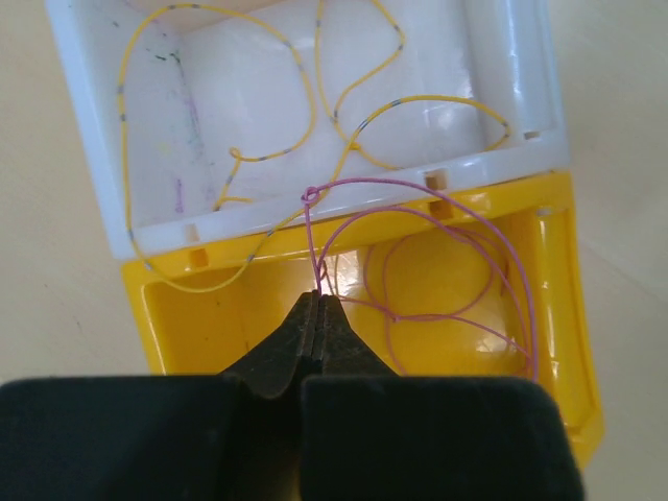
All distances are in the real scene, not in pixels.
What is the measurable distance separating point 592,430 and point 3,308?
0.344 metres

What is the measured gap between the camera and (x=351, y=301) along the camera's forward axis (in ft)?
0.714

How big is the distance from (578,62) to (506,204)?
4.05 inches

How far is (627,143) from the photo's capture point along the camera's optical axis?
18.7 centimetres

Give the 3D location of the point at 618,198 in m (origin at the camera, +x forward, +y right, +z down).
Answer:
(0.191, 0.133, -0.027)

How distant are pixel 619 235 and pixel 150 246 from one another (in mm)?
209

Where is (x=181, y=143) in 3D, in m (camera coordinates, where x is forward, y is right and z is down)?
(0.205, -0.079, -0.057)

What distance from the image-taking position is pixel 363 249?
0.214 meters

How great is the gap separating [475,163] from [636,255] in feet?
0.399

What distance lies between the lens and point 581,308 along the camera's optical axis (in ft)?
0.540

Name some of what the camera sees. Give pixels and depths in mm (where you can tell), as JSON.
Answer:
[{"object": "pink-purple wire", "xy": [459, 224]}, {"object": "white bin", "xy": [93, 157], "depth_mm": 153}, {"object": "yellow wire", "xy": [313, 109]}, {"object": "small knot", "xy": [310, 194]}]

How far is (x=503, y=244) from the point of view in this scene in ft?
0.634

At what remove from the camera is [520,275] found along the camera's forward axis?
0.179 m

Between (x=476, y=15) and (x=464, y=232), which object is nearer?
(x=476, y=15)

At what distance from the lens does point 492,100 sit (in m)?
0.175

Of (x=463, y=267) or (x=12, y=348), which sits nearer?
(x=463, y=267)

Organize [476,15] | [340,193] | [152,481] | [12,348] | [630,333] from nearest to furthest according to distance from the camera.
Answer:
1. [152,481]
2. [340,193]
3. [476,15]
4. [630,333]
5. [12,348]

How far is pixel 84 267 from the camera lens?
25.1cm
